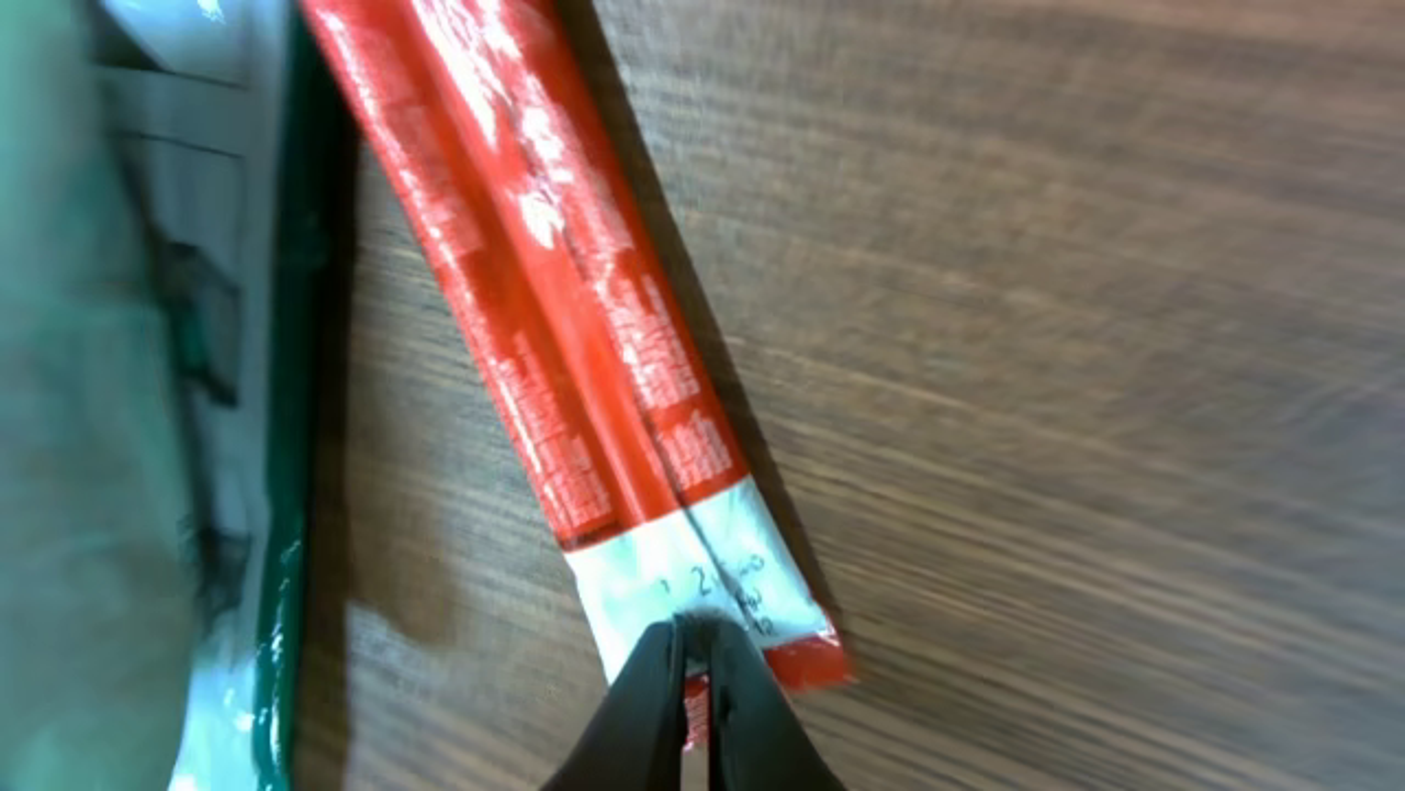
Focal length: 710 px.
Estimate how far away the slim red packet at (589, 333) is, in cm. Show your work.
Physical span ≈ 2.9 cm
Endpoints: (485, 381), (671, 296)
Apparent span = √((671 - 485)² + (381 - 296)²) = 205 px
Depth = focal length · physical span / apparent span = 710 · 2.9 / 205 = 10.0 cm
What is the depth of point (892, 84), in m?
0.087
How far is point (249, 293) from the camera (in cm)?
10.6
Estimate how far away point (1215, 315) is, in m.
0.081
